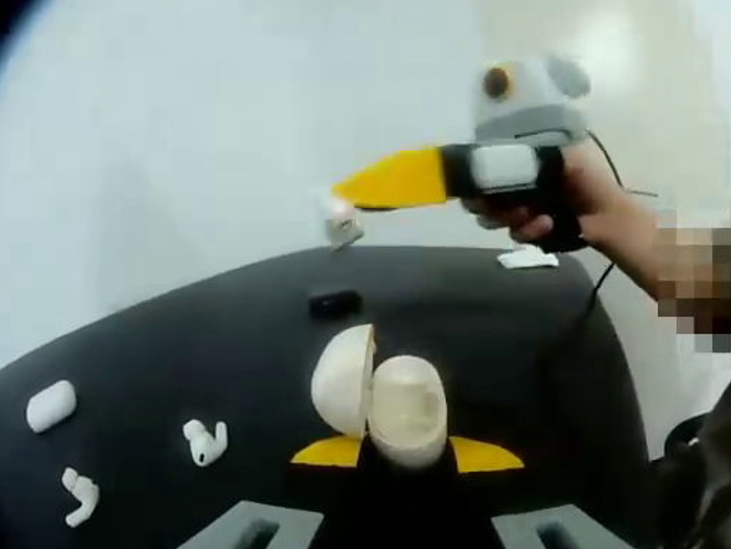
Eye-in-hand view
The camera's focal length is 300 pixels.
The spot at (291, 129): less than 60 inches from camera?
1) Yes
2) No
1
How far off is the spot at (371, 144) from the spot at (619, 403)?
1) 79.7 inches
2) 17.7 inches
3) 48.3 inches
4) 29.2 inches
4
Compute the depth of the spot at (579, 304) in camera coordinates.
1) 10.0 inches
2) 20.0 inches
1
Quick sanity check: the spot at (400, 139) more than 64 inches out from the camera?
1) No
2) Yes
1
Is it more than 40 inches from the camera to the spot at (655, 201)?
1) No
2) Yes
1
Estimate the distance that separates the spot at (655, 201) and the spot at (493, 429).
1) 14.0 inches
2) 25.9 inches
2
distance camera the spot at (493, 429)
1) 3.1 inches
2) 4.7 inches
3) 2.0 inches
4) 1.3 inches
2
Check whether the spot at (371, 144) lies at a greater depth than the spot at (619, 403).
1) Yes
2) No
1
